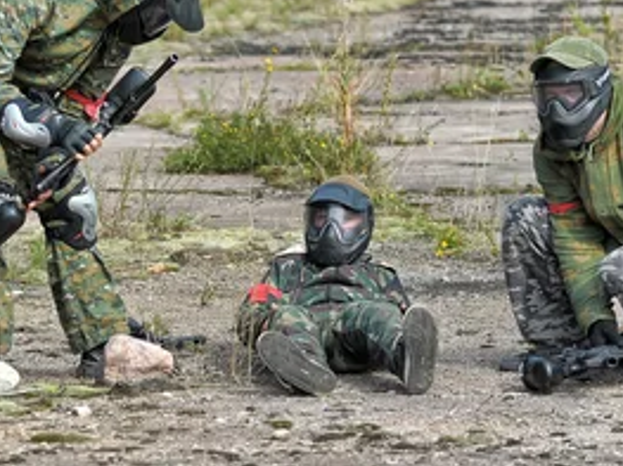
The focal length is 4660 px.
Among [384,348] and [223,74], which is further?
[223,74]

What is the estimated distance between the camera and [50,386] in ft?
50.8

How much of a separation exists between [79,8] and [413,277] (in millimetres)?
4435

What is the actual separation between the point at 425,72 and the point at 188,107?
136 inches

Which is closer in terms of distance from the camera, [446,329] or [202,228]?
[446,329]

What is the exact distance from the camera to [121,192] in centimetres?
2228

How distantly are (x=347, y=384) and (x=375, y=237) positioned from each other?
5.59 m

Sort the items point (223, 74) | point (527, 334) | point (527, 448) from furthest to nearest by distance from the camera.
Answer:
1. point (223, 74)
2. point (527, 334)
3. point (527, 448)

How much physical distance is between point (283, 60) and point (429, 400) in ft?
59.7

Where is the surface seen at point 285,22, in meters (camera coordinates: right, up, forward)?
(-0.21, 1.68, 37.17)

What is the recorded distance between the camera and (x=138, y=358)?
1574cm

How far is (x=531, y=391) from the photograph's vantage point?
15363mm

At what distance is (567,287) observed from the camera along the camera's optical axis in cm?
1606

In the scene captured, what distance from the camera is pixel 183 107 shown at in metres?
29.0

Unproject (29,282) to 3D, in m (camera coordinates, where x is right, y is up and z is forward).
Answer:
(-1.20, -0.21, 19.75)

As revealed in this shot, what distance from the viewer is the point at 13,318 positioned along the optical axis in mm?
16641

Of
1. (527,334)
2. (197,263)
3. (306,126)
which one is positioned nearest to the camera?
(527,334)

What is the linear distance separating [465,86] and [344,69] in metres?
5.95

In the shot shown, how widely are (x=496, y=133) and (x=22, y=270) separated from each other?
295 inches

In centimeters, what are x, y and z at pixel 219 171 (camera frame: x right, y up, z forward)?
(-50, 33, 2522)

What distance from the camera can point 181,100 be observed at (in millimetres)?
28460

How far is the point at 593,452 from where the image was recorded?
13.4m
